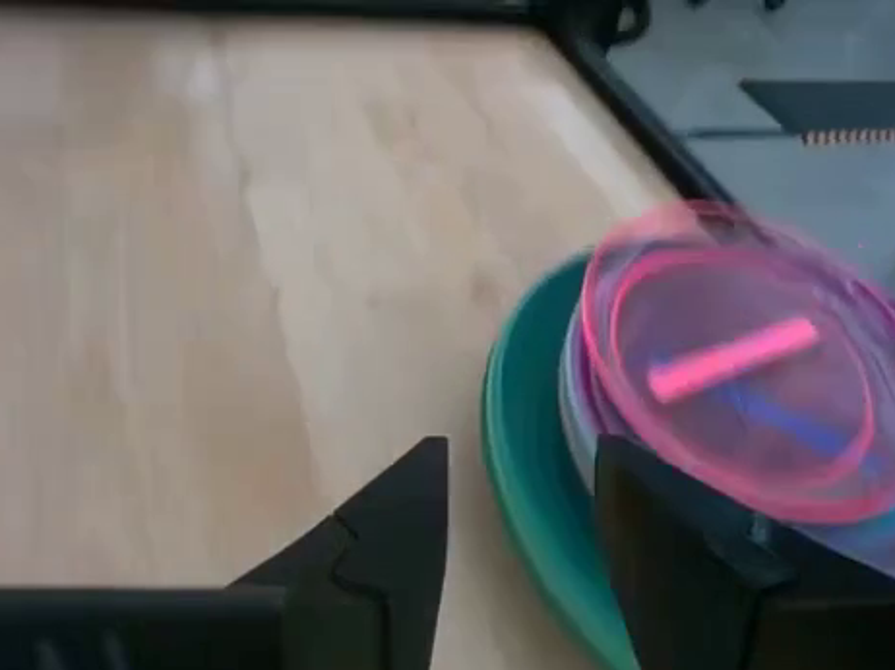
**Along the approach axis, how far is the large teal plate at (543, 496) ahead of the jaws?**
9.9cm

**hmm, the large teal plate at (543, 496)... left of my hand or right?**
Right

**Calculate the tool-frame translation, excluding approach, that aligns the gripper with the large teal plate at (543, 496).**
Right: 2.0cm and down: 7.4cm

